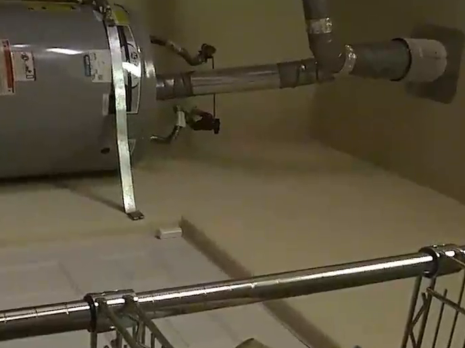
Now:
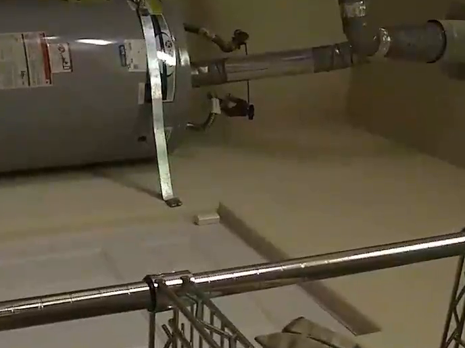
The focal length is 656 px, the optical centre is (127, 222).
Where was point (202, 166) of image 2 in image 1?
[165, 179]
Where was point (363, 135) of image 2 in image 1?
[327, 152]
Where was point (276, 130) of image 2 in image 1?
[240, 145]
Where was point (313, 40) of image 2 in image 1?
[279, 55]
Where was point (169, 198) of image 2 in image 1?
[131, 211]
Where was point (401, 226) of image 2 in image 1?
[361, 245]
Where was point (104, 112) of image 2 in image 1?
[67, 123]
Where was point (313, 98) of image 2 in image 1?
[279, 114]
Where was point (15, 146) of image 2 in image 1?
out of view
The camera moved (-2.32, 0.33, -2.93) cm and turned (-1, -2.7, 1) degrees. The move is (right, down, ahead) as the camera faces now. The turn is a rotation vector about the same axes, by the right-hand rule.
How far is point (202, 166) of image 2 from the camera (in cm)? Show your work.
Same point in image 1: (165, 179)
Lens distortion: small
With the camera's turn undone = (165, 179) rotated by (1, 2.7, -1) degrees = (195, 166)
Shift in x = 195 - 202 = -7 px, too small to triangulate
Estimated depth ≈ 255.2 cm
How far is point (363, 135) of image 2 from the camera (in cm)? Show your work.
Same point in image 1: (327, 152)
Lens distortion: small
With the camera's turn undone = (327, 152) rotated by (1, 2.7, -1) degrees = (360, 135)
Shift in x = 360 - 363 = -3 px, too small to triangulate
Estimated depth ≈ 298.9 cm
